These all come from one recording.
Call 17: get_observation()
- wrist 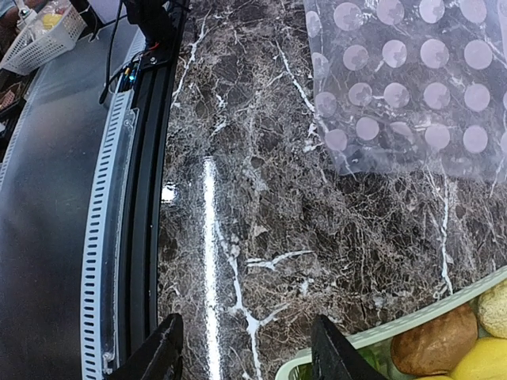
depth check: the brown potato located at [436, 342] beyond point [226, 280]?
no

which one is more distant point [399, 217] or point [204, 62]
point [204, 62]

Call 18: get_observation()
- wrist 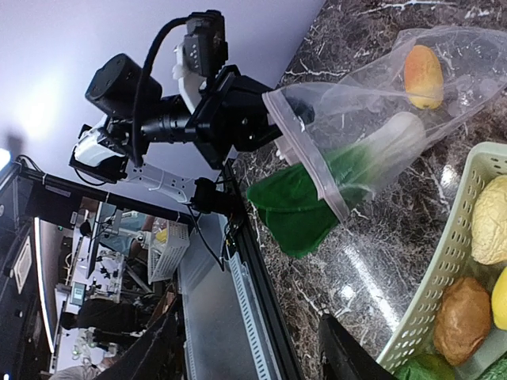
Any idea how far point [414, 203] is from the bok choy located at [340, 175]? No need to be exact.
186 millimetres

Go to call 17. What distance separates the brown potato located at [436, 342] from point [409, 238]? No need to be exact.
119 millimetres

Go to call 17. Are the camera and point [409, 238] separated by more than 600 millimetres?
no

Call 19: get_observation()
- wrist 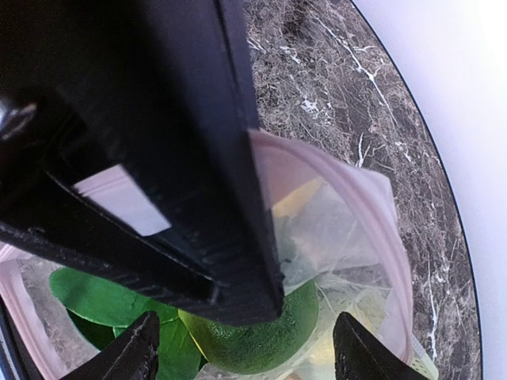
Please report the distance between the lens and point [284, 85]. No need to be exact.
388 millimetres

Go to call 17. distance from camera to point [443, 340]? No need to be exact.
163 millimetres

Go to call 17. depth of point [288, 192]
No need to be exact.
307 millimetres

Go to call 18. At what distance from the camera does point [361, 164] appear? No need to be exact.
204 millimetres

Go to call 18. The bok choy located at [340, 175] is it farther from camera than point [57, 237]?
no

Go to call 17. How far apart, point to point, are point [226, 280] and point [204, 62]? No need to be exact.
353 millimetres

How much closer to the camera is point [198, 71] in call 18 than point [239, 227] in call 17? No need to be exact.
95 millimetres

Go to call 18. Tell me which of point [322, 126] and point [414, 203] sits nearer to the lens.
point [322, 126]

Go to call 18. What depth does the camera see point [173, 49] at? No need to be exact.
695 millimetres

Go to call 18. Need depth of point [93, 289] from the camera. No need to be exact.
3340 millimetres

